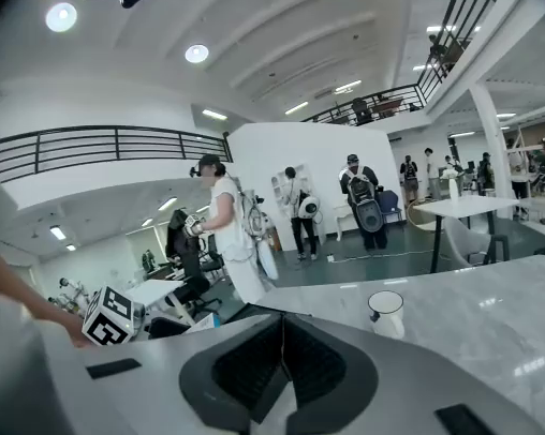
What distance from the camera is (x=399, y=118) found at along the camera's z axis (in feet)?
11.657

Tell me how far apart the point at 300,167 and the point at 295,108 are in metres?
5.306

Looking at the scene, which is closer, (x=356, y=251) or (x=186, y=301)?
(x=186, y=301)

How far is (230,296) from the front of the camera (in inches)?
97.29

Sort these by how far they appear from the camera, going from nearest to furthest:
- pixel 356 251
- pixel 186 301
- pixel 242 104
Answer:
pixel 186 301 → pixel 356 251 → pixel 242 104

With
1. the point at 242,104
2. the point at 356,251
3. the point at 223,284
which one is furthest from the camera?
the point at 242,104

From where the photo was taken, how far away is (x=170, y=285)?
1.495 m

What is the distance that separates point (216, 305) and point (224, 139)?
4.627m

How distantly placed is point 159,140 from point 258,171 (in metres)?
2.541

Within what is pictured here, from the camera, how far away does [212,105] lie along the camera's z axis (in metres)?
4.827

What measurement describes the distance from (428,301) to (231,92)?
24.667ft

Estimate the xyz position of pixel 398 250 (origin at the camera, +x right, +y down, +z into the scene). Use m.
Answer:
(1.969, 0.477, 2.094)

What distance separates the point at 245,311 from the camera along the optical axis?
493 millimetres

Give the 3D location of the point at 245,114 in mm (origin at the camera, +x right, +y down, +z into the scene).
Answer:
(-1125, -4167, 6033)

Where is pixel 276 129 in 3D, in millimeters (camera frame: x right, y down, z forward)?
(75, -2249, 3910)

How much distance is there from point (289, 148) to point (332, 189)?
1.435m

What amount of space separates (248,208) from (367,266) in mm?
1847

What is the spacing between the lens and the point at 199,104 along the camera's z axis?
4466 millimetres

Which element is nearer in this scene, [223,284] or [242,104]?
[223,284]

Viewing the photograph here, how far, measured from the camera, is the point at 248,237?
128.6 centimetres

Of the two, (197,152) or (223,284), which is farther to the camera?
(197,152)

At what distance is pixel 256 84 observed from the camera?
5572mm

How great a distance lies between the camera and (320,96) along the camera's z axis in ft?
21.422
